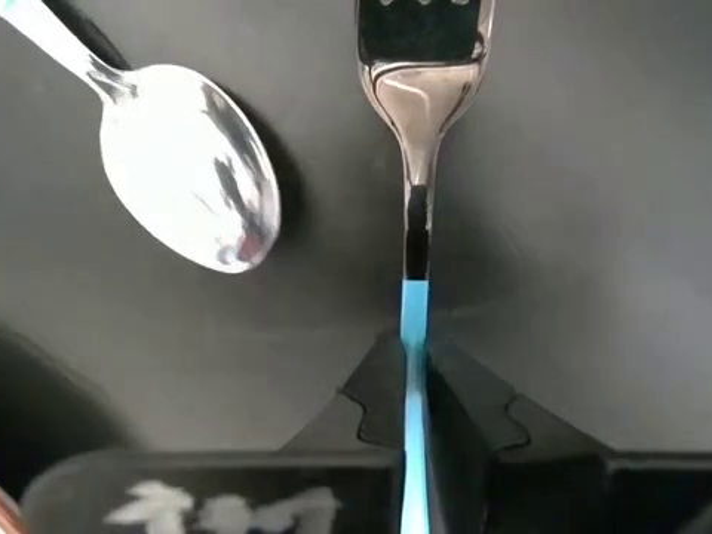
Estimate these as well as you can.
Depth comparison of the spot at (470, 203) and the teal-handled fork at (419, 89): the farther is the spot at (470, 203).
Looking through the camera, the spot at (285, 184) is about 127mm away.
Seen from the camera, the spot at (511, 244) lies at a depth of 123mm.
The camera depth at the spot at (152, 260) is 136mm.
